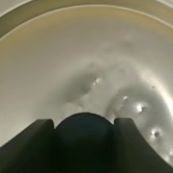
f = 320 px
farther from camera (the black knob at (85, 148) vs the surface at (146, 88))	the surface at (146, 88)
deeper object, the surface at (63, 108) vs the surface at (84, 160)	the surface at (63, 108)
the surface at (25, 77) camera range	0.153 meters
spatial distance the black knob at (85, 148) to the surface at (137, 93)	0.037 meters
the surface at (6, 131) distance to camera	0.148 meters
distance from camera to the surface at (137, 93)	0.143 meters
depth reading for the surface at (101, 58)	0.150 meters
